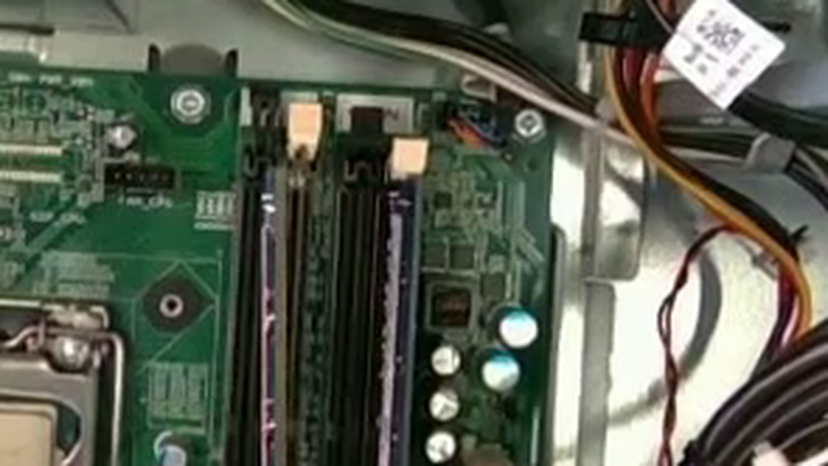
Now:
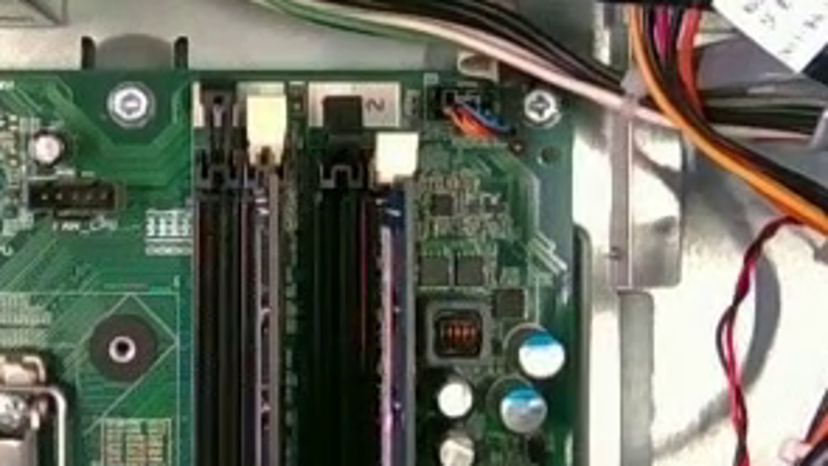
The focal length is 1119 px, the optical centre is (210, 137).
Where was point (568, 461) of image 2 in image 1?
[536, 419]
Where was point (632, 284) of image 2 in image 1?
[597, 276]
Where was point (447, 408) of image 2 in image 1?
[439, 368]
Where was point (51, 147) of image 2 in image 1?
[127, 135]
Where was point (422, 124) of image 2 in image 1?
[430, 133]
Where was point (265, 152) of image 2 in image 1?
[301, 150]
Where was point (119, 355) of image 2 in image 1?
[168, 310]
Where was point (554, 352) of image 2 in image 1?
[529, 326]
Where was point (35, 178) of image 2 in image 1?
[108, 160]
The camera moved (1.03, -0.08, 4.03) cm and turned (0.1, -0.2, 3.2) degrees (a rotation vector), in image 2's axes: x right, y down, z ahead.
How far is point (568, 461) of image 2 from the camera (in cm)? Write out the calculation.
Match in image 1: (536, 419)
Lens distortion: small
Without the rotation = (536, 419) rotated by (-0.1, 0.2, -3.2) degrees = (556, 403)
Disparity in y = 403 - 461 = -58 px
Pixels from centre = 403 - 137 = 266 px
Depth = (focal length * move down - pixels from centre * move ahead) / disparity = (1119 * (-0.08) - 266 * 4.03) / (-58) = (-89.52 - 1071.98) / (-58) = -1161.5 / (-58) = 20.0 cm
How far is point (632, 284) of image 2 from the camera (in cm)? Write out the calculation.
Match in image 1: (597, 276)
Lens distortion: small
Without the rotation = (597, 276) rotated by (-0.1, 0.2, -3.2) degrees = (609, 256)
Disparity in y = 256 - 284 = -28 px
Pixels from centre = 256 - 137 = 119 px
Depth = (focal length * move down - pixels from centre * move ahead) / disparity = (1119 * (-0.08) - 119 * 4.03) / (-28) = (-89.52 - 479.57) / (-28) = -569.09 / (-28) = 20.3 cm
